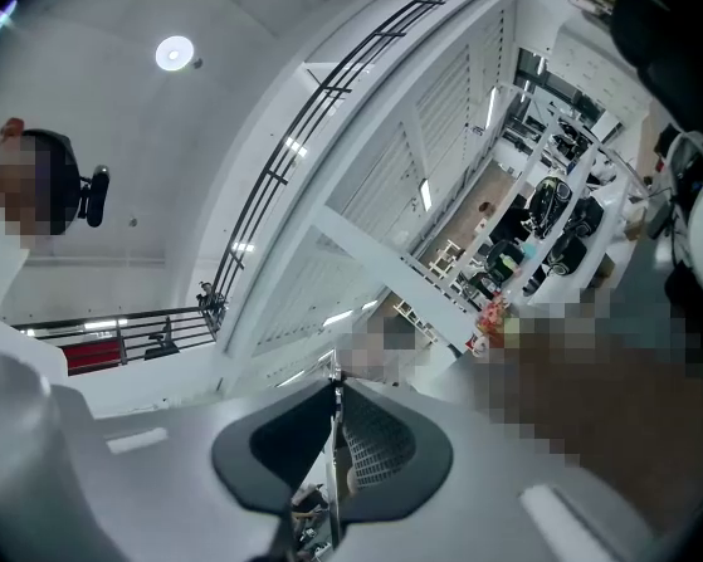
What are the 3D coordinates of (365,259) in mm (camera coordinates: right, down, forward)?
(107, -165, 1453)

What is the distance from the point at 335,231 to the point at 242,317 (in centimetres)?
152.4

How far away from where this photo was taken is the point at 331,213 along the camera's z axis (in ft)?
5.098

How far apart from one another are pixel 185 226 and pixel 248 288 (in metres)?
2.434

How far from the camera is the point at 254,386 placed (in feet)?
10.706

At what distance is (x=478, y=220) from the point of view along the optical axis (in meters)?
4.753

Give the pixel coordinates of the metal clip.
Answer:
[332, 459]

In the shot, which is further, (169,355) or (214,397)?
(214,397)

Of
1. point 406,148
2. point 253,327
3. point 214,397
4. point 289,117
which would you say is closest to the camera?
point 253,327

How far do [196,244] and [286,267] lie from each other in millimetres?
2588

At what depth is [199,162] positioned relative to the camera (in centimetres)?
246.0

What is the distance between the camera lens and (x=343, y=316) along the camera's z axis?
12.999 feet

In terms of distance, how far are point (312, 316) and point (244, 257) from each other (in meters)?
1.903

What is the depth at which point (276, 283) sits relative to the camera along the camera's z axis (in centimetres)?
179.7

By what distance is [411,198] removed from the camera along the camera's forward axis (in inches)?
131.23

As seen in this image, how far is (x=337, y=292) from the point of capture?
12.814ft

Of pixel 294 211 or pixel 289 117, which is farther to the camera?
pixel 289 117

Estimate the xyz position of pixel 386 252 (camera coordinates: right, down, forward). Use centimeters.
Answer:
(25.7, -21.2, 137.1)
